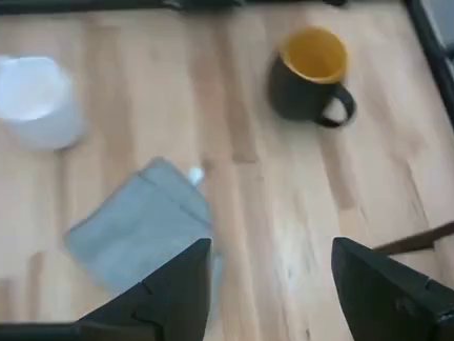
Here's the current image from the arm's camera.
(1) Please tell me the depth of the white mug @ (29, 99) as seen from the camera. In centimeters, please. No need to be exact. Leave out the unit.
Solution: 38
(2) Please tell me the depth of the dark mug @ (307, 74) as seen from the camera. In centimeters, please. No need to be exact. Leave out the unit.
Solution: 45
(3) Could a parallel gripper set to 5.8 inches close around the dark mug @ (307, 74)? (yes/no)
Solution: Yes
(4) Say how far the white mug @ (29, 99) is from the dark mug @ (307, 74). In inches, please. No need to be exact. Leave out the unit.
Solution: 13
